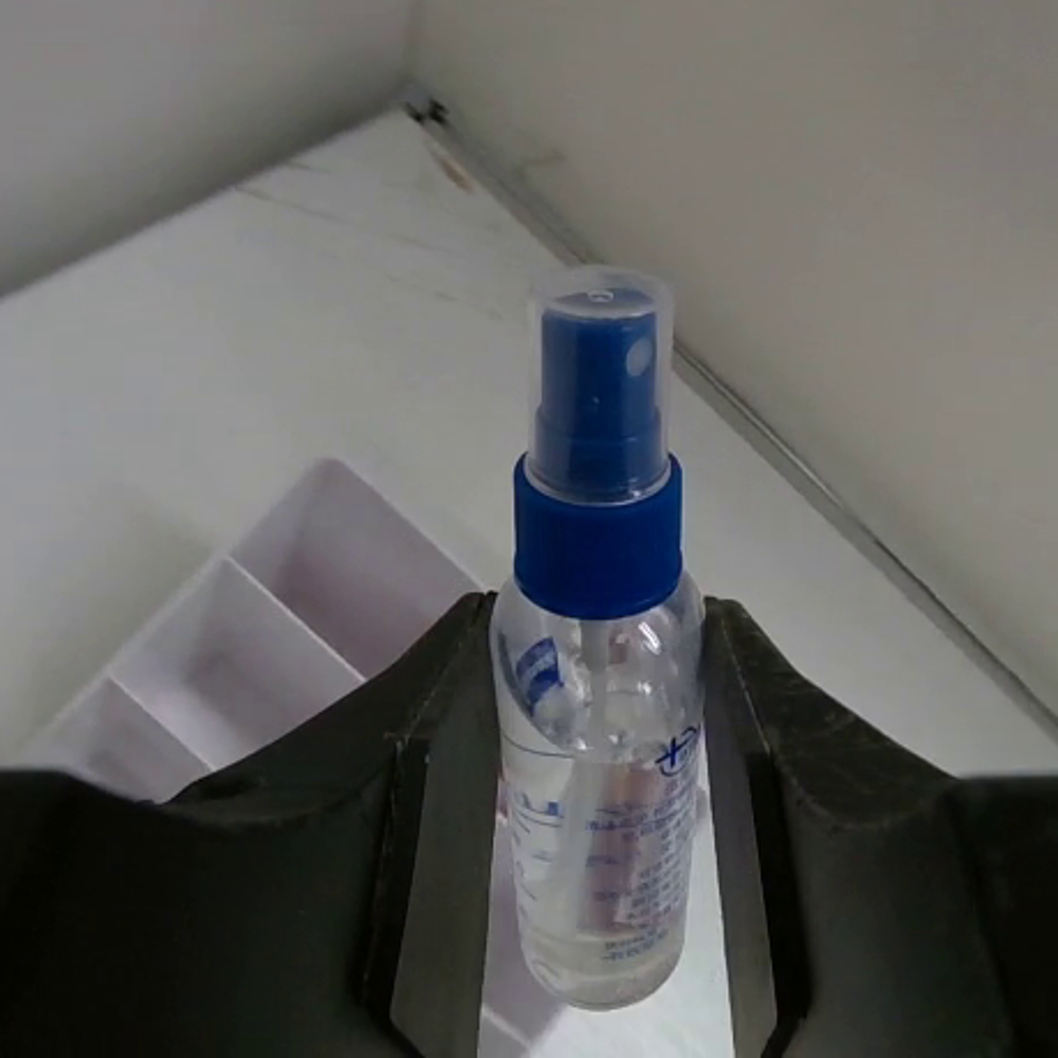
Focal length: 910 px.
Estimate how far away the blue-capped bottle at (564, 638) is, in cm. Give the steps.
True span ~ 2.9 cm
Edges: (492, 638), (699, 638)
Span in the image = 699 - 492 = 207 px
Depth = focal length * true span / span in the image = 910 * 2.9 / 207 = 12.7 cm
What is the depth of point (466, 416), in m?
0.509
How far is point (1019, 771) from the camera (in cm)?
57.2
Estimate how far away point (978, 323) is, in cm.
47.4
